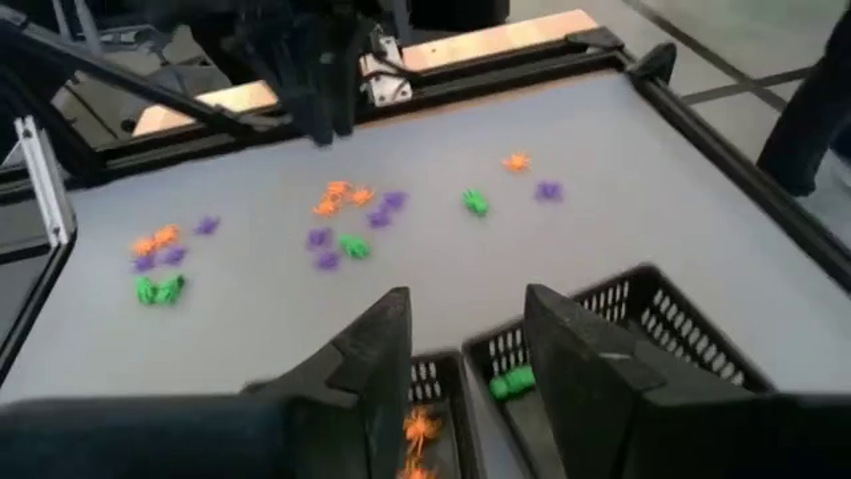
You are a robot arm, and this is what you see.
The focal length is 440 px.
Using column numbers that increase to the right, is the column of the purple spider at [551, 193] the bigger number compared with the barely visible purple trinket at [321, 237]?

yes

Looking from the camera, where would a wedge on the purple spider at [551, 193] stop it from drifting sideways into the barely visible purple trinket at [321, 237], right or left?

left

